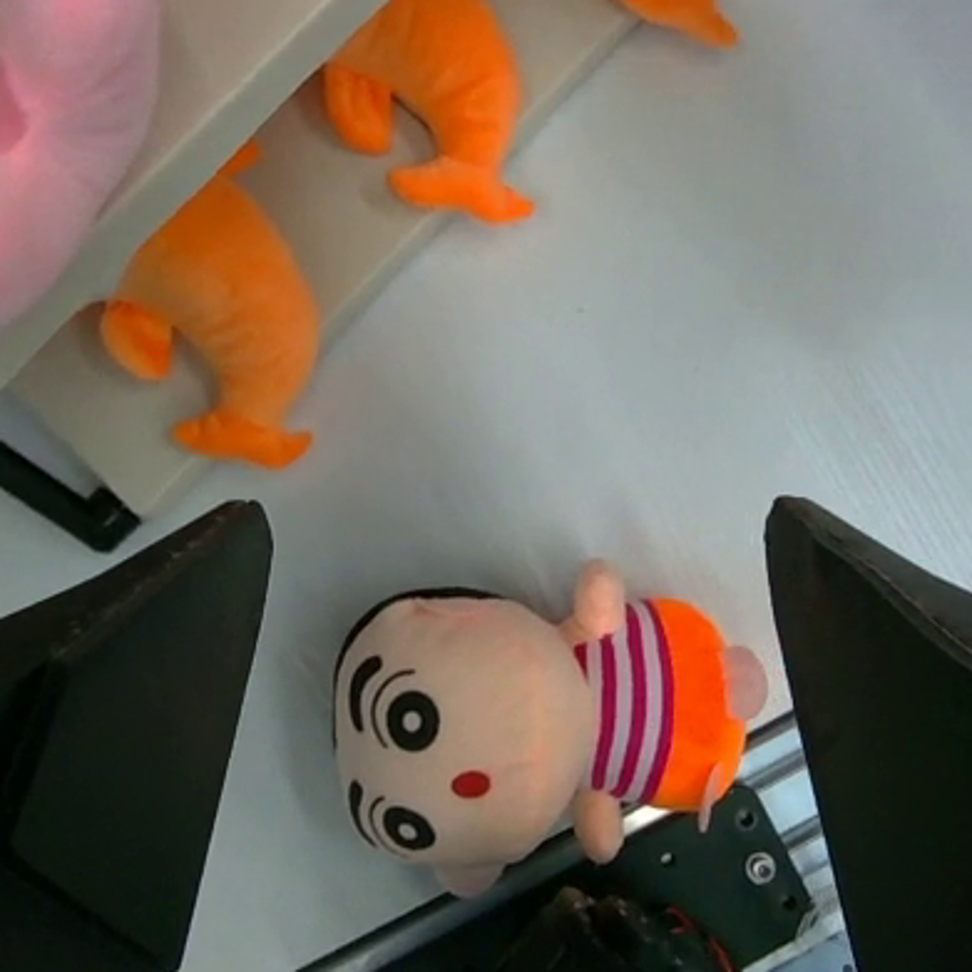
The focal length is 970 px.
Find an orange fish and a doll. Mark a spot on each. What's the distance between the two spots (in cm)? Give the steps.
Orange fish: pixel (215, 282), depth ≈ 39.9 cm
Doll: pixel (490, 722), depth ≈ 36.5 cm
Offset in the image plane ≈ 20.5 cm
Depth offset = 39.9 - 36.5 = 3.4 cm
Total distance = √(offset in the image plane² + depth offset²) = √(20.5² + 3.4²) = 20.8 cm
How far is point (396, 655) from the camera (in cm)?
37.4
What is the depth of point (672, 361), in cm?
48.6
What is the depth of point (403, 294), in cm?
48.9
